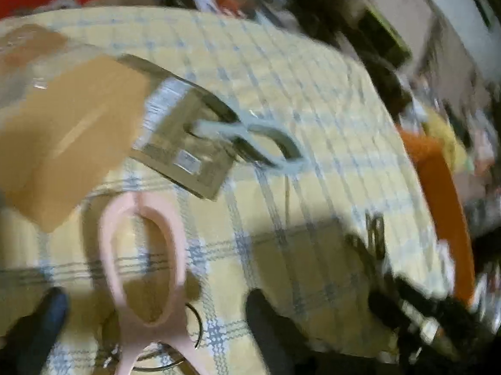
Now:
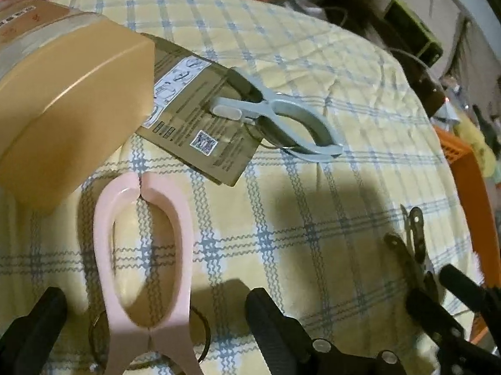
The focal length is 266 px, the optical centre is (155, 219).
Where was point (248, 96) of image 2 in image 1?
[225, 116]
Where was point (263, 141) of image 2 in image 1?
[238, 158]
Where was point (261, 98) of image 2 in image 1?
[236, 119]
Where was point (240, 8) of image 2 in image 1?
[216, 26]
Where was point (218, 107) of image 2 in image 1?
[198, 129]
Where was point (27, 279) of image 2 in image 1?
[39, 289]
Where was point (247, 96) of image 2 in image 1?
[224, 117]
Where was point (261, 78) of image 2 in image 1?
[237, 99]
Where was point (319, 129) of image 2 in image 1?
[288, 144]
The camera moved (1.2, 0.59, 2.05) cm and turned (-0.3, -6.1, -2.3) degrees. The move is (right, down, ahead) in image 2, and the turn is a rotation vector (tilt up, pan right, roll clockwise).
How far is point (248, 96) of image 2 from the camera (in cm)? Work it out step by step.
Match in image 1: (225, 116)
Lens distortion: too large to triangulate
Depth ≈ 14.4 cm
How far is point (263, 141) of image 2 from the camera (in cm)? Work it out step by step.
Match in image 1: (238, 158)
Lens distortion: too large to triangulate
Depth ≈ 14.2 cm
